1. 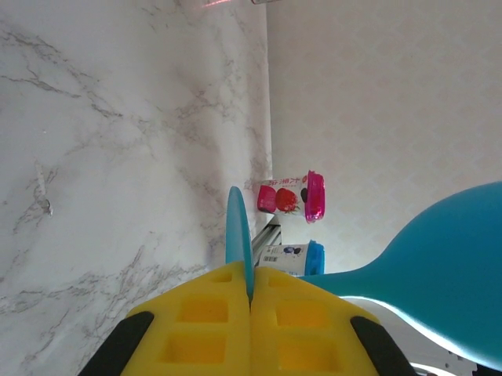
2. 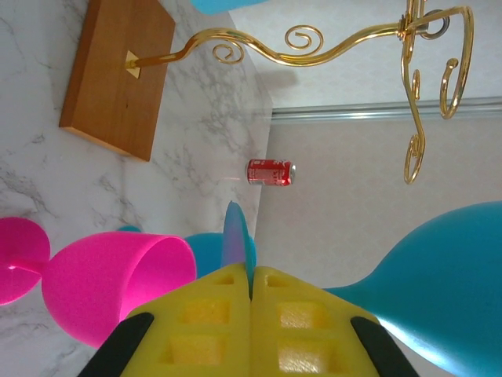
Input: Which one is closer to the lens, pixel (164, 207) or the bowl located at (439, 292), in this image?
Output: the bowl located at (439, 292)
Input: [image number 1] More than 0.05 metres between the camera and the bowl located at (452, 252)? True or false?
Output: true
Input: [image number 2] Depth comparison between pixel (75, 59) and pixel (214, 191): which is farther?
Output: pixel (214, 191)
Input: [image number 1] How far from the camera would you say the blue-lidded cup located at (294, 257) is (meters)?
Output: 0.561 metres
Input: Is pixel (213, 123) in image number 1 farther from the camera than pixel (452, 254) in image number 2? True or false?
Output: true
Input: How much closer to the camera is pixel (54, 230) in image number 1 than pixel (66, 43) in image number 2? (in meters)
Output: 0.124 metres
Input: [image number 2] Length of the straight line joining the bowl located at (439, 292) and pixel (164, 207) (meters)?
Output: 0.412 metres
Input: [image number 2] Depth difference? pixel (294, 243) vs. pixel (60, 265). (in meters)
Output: 0.668 metres
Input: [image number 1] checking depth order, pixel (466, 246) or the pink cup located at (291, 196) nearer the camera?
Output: pixel (466, 246)
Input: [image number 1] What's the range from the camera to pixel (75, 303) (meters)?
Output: 0.199 metres
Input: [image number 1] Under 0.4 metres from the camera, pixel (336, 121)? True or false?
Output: false
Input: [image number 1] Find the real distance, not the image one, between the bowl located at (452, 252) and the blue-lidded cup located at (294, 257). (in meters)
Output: 0.470 metres
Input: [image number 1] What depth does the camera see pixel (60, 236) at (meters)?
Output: 0.188 metres
